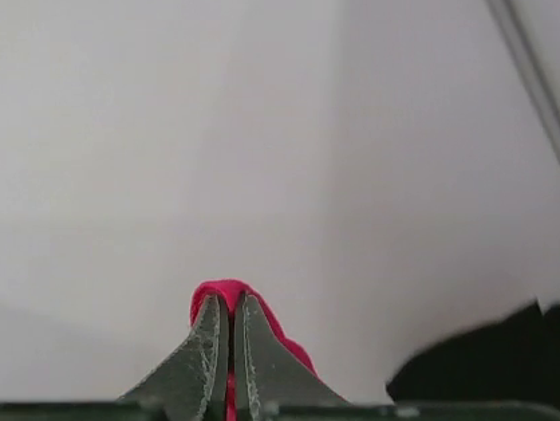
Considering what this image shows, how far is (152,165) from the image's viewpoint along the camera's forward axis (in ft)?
2.645

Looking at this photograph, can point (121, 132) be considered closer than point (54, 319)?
Yes

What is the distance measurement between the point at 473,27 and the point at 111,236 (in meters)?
0.624

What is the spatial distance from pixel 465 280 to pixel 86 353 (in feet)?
2.238

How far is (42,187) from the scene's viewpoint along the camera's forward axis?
812mm

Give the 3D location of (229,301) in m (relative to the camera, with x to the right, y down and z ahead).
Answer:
(-0.013, 0.024, 0.137)

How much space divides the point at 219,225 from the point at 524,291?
521 millimetres

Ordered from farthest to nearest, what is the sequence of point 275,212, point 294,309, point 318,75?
point 294,309, point 275,212, point 318,75

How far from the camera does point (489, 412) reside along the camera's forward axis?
35mm

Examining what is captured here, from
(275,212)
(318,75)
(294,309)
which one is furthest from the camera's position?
(294,309)

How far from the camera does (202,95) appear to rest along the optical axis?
0.771 meters

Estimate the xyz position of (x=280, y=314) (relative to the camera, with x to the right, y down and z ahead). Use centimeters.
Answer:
(0.0, 18.1, 90.8)

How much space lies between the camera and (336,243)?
2.828 ft

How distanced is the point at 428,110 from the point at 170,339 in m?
0.575

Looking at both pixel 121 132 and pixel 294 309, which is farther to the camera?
pixel 294 309

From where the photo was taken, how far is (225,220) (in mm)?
844

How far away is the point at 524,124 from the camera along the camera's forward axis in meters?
0.796

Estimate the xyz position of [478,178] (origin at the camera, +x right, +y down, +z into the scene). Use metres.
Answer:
(0.302, -0.047, 0.826)

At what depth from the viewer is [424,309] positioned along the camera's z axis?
0.908 metres

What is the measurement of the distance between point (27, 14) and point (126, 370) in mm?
622

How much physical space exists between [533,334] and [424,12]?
1.613 feet

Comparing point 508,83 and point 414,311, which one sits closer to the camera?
point 508,83

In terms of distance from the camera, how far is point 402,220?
0.850 m
